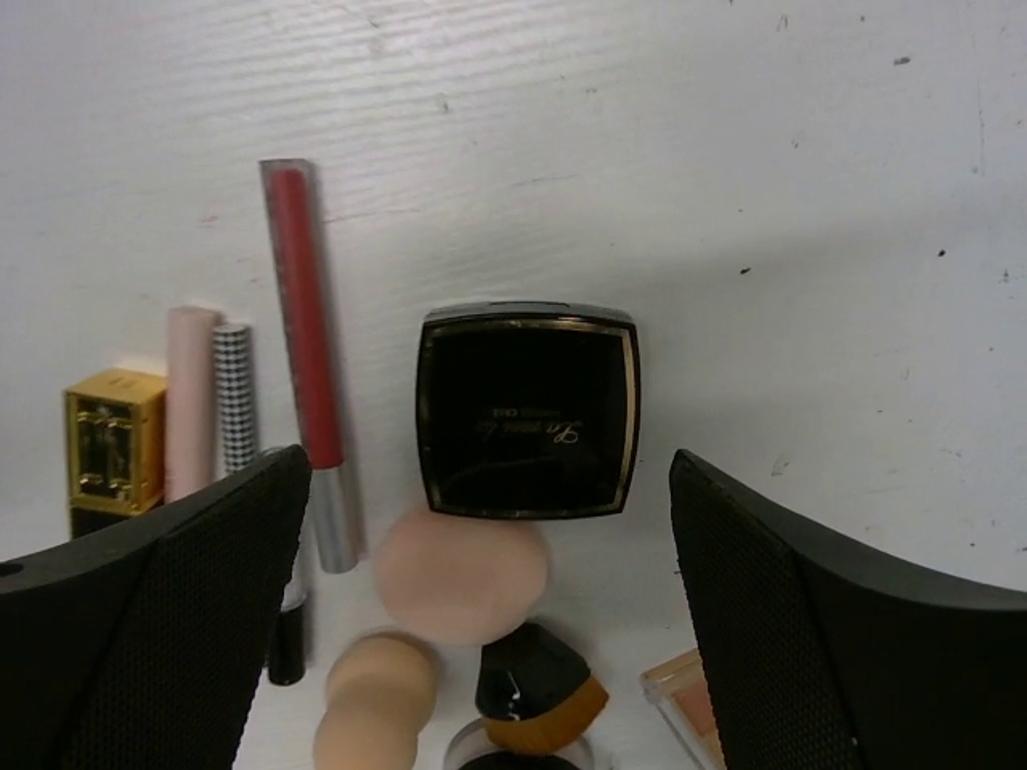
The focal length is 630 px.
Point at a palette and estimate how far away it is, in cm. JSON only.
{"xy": [676, 685], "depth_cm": 23.5}
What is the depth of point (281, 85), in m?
0.174
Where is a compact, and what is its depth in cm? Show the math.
Location: (525, 384)
Edges: (418, 410), (639, 410)
Size in the image = 639 − 418 = 221 px
True size ≈ 6.5 cm
Distance = focal length × true size / size in the image = 630 × 6.5 / 221 = 18.5 cm
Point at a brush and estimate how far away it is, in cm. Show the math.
Location: (539, 697)
Edges: (485, 723), (583, 658)
Size in the image = √((583 − 485)² + (723 − 658)²) = 118 px
True size ≈ 4.2 cm
Distance = focal length × true size / size in the image = 630 × 4.2 / 118 = 22.4 cm
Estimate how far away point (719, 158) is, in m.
0.180
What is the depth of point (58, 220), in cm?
18.6
